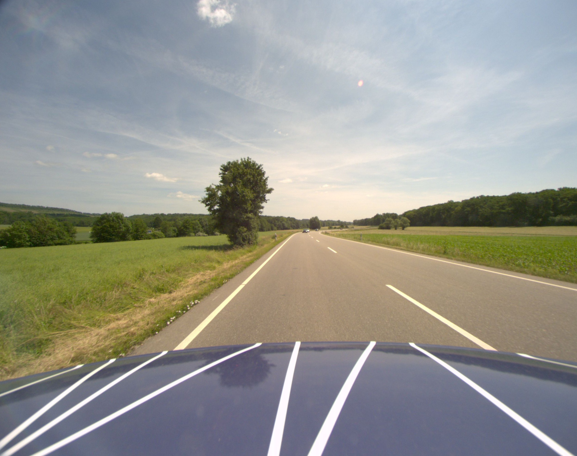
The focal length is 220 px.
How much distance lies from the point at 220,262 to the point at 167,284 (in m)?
5.02

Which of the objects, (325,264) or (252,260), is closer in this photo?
(325,264)

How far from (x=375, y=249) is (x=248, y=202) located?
12.1 m

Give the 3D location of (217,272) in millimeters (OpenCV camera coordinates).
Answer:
(-3213, 2030, 10192)

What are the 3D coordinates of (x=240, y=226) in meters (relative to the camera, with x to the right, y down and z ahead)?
(-4.92, -0.12, 23.45)

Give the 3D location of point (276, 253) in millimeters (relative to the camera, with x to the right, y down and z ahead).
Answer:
(-772, 1695, 14979)

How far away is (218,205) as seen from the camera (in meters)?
21.6

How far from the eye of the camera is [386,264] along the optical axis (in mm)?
9505

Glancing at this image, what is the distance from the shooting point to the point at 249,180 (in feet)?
72.0

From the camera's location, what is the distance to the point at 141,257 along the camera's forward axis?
15027 mm

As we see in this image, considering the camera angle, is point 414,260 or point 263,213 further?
point 263,213

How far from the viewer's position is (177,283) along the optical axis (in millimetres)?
7846

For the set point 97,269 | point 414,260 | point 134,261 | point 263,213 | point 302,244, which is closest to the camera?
point 414,260

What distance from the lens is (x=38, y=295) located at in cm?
673

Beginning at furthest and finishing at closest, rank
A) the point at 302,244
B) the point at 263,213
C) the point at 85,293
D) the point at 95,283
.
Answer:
the point at 263,213
the point at 302,244
the point at 95,283
the point at 85,293

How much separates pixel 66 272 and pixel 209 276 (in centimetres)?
640

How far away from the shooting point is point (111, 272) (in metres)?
10.3

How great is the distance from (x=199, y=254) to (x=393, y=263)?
12902mm

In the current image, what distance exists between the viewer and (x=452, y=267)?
849 centimetres

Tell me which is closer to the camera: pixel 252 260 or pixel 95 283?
pixel 95 283

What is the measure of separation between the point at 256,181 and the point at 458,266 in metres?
19.4

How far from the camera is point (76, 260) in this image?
55.7 ft

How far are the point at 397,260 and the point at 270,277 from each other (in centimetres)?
684
